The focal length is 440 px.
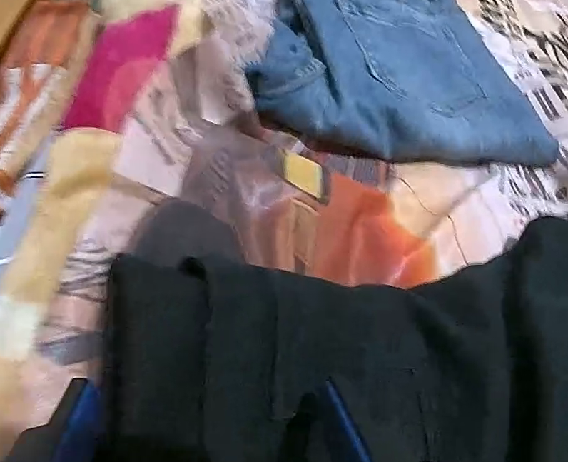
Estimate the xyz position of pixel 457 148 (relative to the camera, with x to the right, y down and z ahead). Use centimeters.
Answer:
(12.4, -6.0, 28.9)

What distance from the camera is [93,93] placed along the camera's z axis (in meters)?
0.190

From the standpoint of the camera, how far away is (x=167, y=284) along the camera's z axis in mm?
126

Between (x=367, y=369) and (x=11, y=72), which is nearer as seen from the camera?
(x=367, y=369)

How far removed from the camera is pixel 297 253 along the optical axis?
0.208 m

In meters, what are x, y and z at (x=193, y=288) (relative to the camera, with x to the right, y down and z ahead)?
(-0.027, 0.017, 0.128)

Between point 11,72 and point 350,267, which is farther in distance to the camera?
point 11,72

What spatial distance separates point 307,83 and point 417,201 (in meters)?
0.101

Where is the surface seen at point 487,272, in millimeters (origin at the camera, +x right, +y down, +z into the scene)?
(99, 17, 195)

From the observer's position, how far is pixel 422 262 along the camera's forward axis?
23.0 centimetres

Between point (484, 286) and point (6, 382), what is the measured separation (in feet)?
0.632

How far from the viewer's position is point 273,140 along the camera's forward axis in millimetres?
246

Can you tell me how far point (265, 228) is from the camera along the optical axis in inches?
8.08

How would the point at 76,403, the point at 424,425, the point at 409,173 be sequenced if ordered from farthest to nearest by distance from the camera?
the point at 409,173 > the point at 424,425 > the point at 76,403

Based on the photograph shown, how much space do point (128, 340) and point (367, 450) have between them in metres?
0.071

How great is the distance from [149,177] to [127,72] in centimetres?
7.0

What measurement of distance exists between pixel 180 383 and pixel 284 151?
14.9 cm

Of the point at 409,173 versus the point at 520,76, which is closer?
the point at 409,173

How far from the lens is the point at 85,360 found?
0.114 m

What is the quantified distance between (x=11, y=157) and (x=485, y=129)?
350mm

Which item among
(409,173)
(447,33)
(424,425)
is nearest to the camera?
(424,425)

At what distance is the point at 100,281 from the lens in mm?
126

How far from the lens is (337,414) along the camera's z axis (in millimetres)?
96
